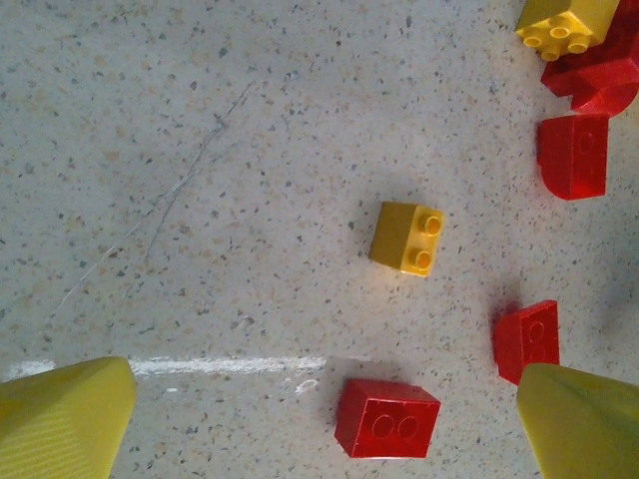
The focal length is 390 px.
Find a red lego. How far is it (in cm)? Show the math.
Location: (386, 419)
Edges: (338, 415), (434, 427)
Apparent size = sqrt((434 - 338)^2 + (427 - 415)^2) = 97 px
Real size: about 5.2 cm
Depth = focal length * real size / apparent size = 390 * 5.2 / 97 = 20.9 cm
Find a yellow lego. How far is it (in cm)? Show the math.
Location: (409, 229)
Edges: (398, 269), (415, 205)
Apparent size = sqrt((415 - 398)^2 + (269 - 205)^2) = 66 px
Real size: about 3.0 cm
Depth = focal length * real size / apparent size = 390 * 3.0 / 66 = 17.7 cm
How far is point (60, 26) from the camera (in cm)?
13.9
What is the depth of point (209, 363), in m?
0.177
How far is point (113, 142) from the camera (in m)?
0.150
